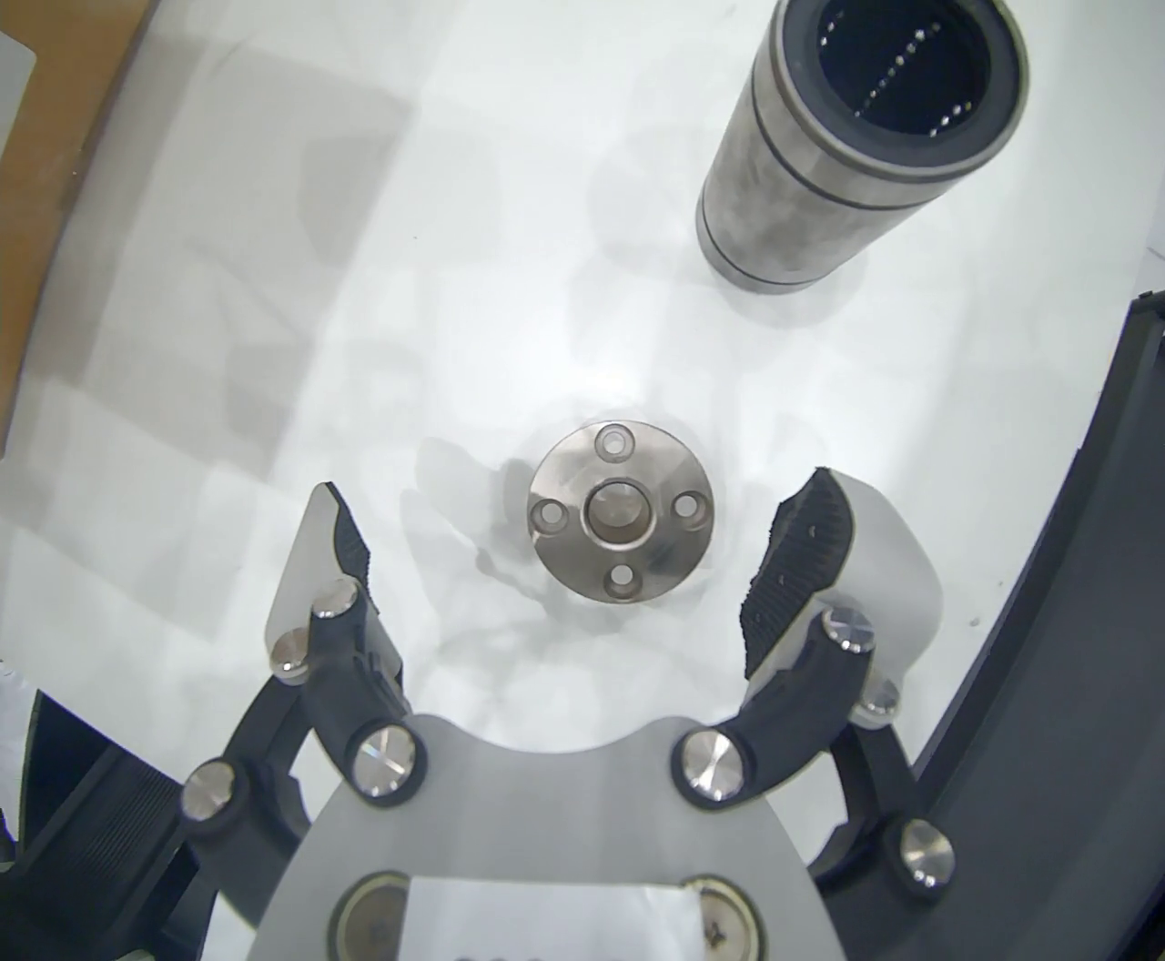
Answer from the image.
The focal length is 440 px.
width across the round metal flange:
5.6 cm
